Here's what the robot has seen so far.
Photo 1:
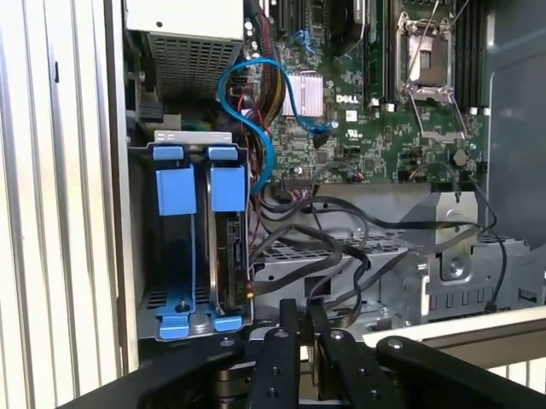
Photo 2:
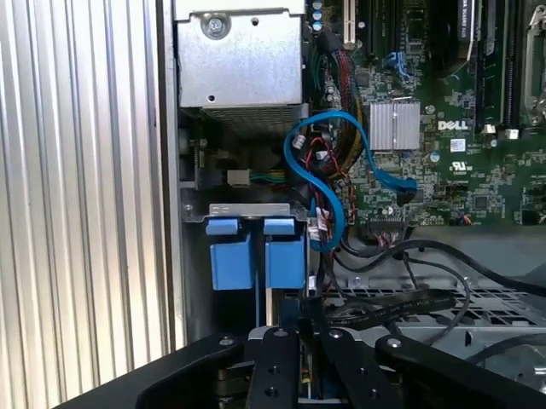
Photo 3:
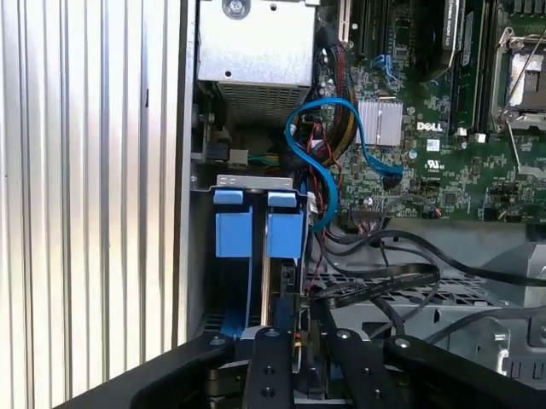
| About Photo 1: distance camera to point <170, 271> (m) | 0.331 |
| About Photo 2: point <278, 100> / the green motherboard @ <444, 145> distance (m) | 0.205 |
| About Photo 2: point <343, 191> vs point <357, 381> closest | point <357, 381> |
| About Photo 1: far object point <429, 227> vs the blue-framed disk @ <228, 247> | point <429, 227> |
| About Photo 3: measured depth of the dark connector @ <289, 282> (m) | 0.207 |
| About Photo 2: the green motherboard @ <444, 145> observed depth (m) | 0.307 |
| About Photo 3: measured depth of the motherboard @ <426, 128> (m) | 0.334 |
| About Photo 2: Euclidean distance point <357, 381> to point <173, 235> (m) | 0.123 |
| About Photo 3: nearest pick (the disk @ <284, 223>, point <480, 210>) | disk @ <284, 223> |
